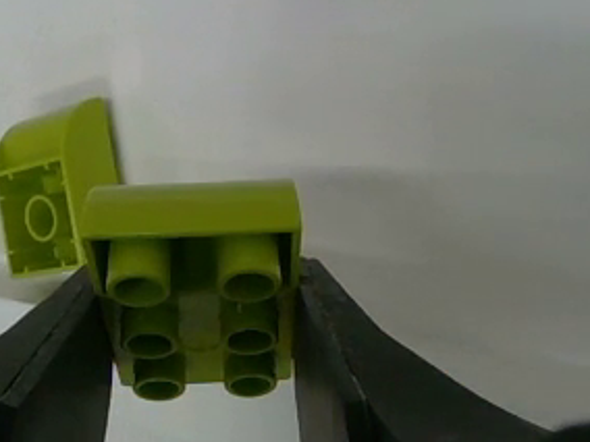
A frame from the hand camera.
Which sits further from the lens, pixel <377, 401> or pixel <314, 77>? Answer: pixel <314, 77>
What's the straight distance from pixel <327, 264> over to pixel <94, 281>, in cm? Answer: around 8.9 centimeters
Find the distance between pixel <94, 281> and the camera. Report lengths in cm. Answer: around 12.2 centimeters
